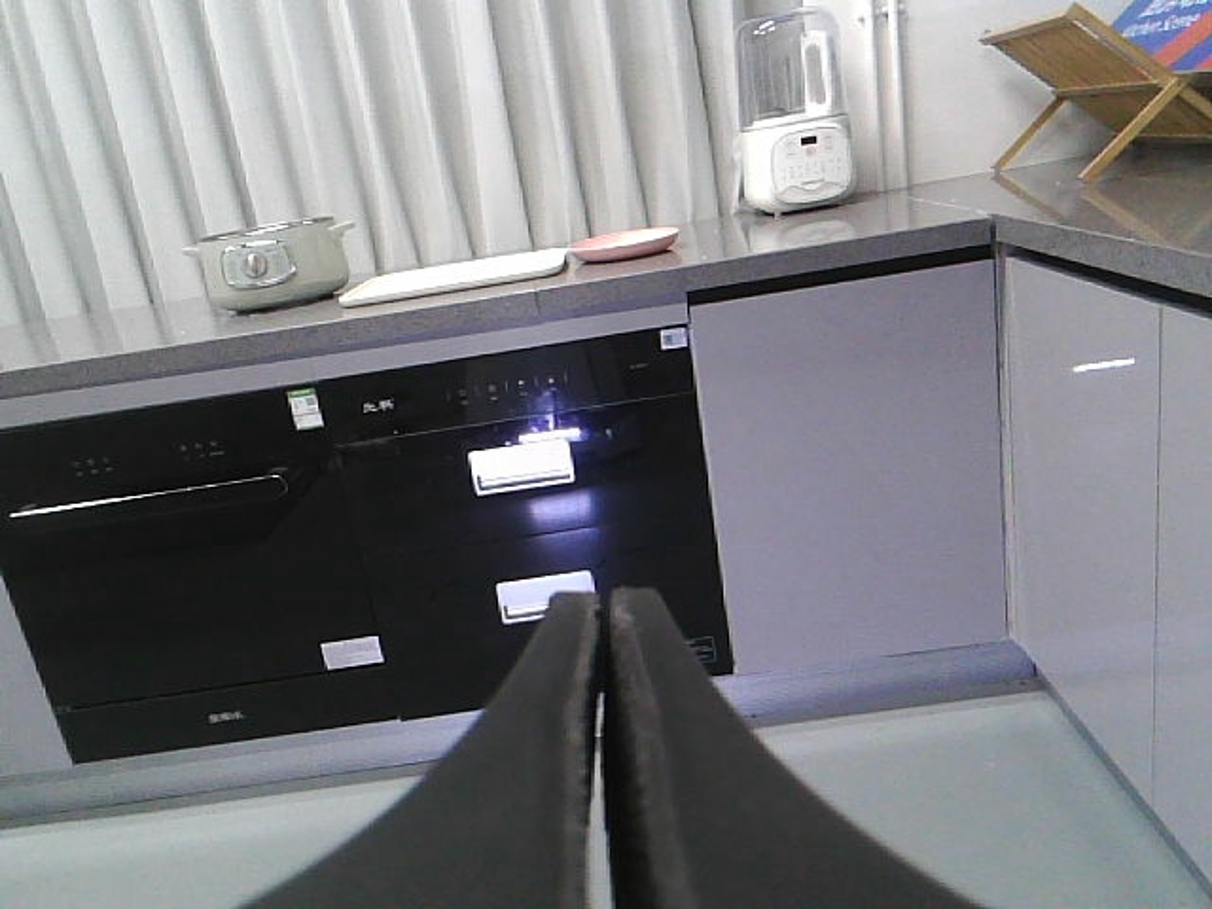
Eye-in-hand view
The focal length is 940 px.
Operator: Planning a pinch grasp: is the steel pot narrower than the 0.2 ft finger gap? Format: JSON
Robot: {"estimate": false}
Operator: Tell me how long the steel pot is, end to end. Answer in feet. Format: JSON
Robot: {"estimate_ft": 0.8}
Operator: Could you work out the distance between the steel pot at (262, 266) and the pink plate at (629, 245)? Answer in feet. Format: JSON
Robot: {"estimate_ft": 2.1}
